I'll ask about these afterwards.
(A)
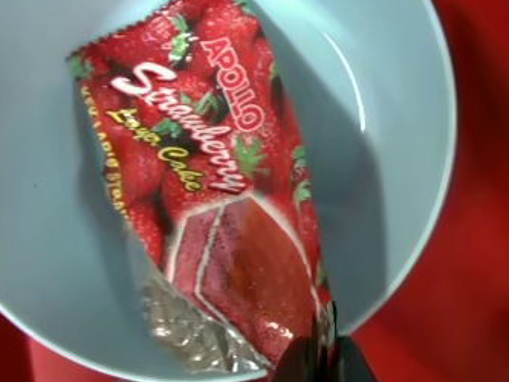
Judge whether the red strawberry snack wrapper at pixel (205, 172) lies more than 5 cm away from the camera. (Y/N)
Y
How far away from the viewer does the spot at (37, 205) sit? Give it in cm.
It's 14.1 cm away.
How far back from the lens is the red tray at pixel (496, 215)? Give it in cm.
Roughly 14.9 cm from the viewpoint.
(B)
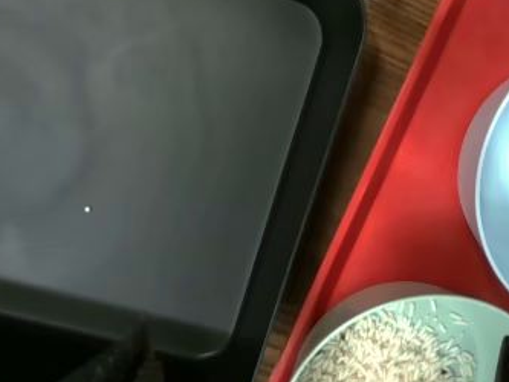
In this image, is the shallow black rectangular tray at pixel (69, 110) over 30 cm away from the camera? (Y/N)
N
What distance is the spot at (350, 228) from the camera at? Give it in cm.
Depth: 21.6 cm.
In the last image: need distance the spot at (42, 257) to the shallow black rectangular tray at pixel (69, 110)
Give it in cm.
It comes to 6.5 cm.
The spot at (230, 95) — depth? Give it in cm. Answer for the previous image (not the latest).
Roughly 13.5 cm from the viewpoint.
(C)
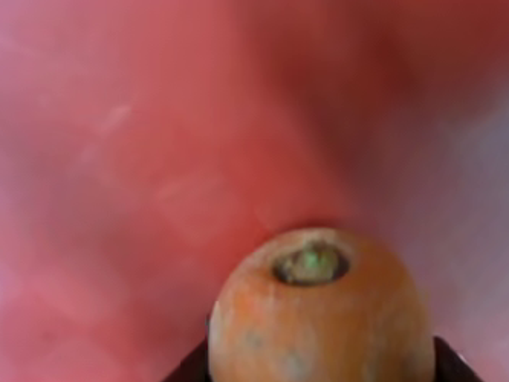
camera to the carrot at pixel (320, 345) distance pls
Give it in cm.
7.0 cm or so.
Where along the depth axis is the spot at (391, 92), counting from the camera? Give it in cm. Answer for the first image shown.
Somewhere near 13.0 cm.
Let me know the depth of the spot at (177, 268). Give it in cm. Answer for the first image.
About 12.2 cm from the camera.
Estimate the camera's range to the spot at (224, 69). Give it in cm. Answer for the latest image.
About 8.0 cm.
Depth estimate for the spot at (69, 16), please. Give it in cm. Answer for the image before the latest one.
It's roughly 21.3 cm from the lens.
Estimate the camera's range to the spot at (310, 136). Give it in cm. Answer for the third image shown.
8.6 cm from the camera.
